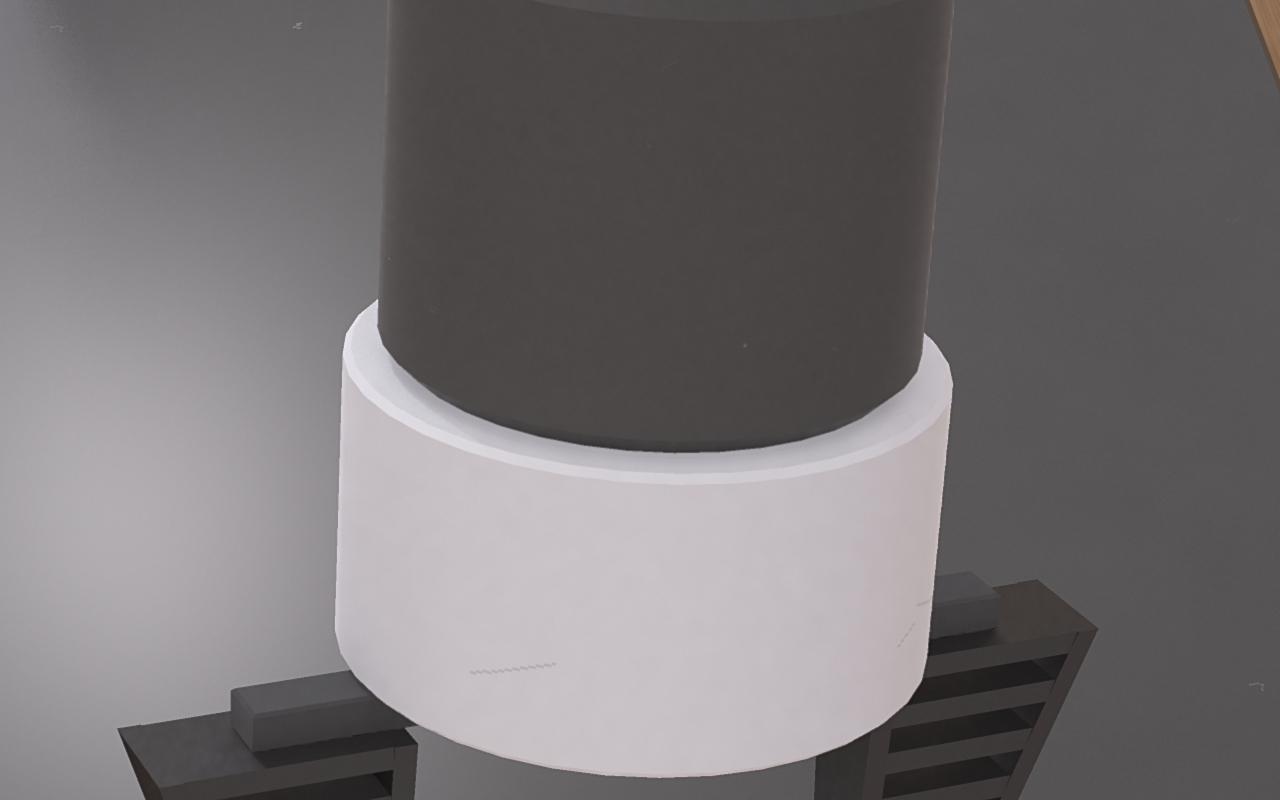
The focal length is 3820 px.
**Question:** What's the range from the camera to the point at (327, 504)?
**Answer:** About 786 millimetres.

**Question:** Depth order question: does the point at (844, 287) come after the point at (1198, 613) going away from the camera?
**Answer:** No.

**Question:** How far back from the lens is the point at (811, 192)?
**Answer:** About 482 millimetres.

